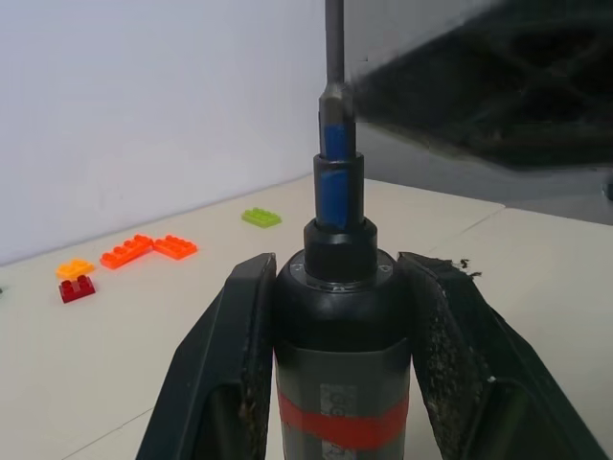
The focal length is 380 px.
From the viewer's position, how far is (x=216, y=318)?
70mm

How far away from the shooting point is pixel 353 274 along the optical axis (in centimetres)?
8.1

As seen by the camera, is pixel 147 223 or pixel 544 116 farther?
pixel 147 223

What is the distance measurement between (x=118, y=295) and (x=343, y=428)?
1.262ft

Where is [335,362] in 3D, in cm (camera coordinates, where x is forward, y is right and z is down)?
(7.9, 0.6, 2.7)

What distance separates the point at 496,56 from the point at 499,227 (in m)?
0.48

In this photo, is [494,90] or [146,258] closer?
[494,90]

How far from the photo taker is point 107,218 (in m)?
0.58

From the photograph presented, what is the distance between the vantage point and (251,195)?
0.73 m

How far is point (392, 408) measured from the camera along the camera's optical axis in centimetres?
8.5

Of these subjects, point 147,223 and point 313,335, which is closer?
point 313,335

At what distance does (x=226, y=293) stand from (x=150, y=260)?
446 mm

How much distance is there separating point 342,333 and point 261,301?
0.71 inches

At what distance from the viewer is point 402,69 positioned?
66 millimetres

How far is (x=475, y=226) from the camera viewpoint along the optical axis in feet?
1.62

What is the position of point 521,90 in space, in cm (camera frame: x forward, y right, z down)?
(6.6, 3.8, -2.5)

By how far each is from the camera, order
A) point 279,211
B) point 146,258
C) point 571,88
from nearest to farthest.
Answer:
point 571,88 < point 146,258 < point 279,211

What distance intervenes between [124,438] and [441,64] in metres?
0.27

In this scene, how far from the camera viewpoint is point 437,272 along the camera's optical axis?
0.08 metres

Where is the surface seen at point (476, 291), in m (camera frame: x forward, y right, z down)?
(0.072, 0.032, 0.011)

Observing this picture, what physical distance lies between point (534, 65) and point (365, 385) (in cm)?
6.8

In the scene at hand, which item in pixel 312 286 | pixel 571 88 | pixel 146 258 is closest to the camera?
pixel 571 88

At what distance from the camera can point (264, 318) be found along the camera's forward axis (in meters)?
0.08
